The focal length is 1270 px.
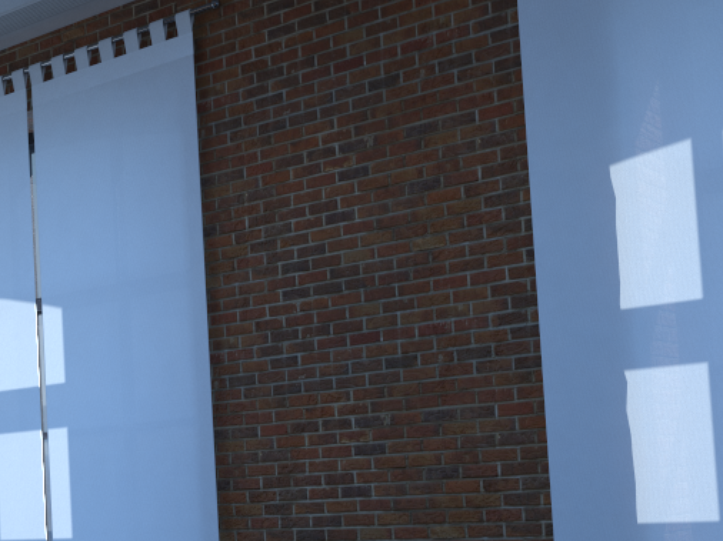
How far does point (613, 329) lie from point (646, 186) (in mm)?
586

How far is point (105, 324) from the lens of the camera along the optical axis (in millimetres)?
6840

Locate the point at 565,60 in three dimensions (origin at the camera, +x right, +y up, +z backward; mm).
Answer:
(847, 870, -5520)

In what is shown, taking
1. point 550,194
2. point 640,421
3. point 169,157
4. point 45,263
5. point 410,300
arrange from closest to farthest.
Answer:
point 640,421
point 550,194
point 410,300
point 169,157
point 45,263

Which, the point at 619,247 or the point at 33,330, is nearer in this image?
the point at 619,247

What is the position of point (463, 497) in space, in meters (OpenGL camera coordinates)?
(0.46, -1.01, -5.63)

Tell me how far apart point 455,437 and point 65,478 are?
2435 millimetres

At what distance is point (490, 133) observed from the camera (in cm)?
576

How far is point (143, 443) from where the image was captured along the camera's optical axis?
660 cm

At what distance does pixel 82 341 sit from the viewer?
692cm

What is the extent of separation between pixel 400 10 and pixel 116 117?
177 centimetres

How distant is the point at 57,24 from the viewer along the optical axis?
7.35m

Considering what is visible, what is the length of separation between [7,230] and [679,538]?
14.0 feet

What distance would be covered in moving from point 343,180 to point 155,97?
1281 millimetres

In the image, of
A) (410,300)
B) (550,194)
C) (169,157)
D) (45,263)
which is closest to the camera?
(550,194)

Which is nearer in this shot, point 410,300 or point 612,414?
point 612,414

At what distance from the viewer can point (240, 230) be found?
648 cm

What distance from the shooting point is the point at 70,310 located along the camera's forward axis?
7.00 m

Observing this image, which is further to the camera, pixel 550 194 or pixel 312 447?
pixel 312 447

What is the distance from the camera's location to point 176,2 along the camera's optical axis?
688cm

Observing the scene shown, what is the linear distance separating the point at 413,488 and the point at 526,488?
1.85 ft

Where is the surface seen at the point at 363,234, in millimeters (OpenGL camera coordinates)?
(7, 165, -6072)

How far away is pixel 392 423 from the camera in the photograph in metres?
5.87
